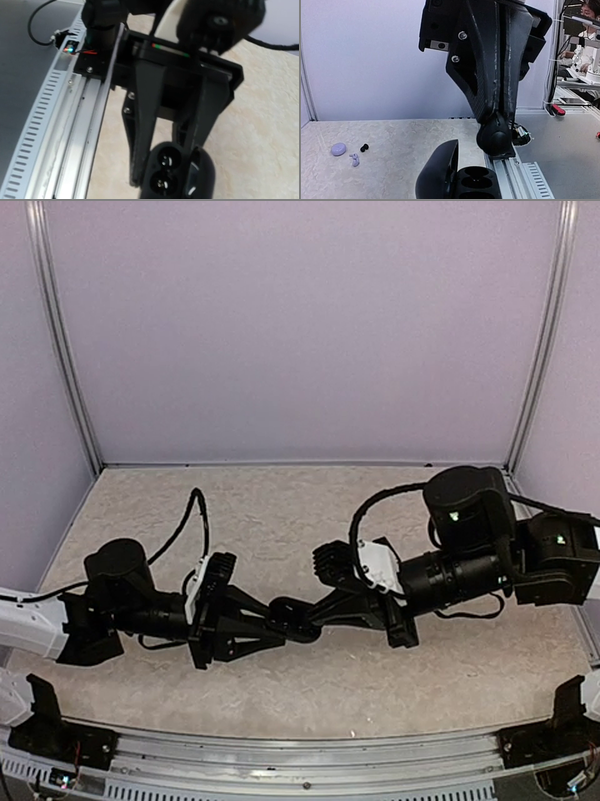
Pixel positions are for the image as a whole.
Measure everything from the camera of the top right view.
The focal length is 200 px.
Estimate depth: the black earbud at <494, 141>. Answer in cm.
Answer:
Maybe 9.3 cm.
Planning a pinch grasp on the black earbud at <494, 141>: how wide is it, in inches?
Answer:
Somewhere near 0.7 in.
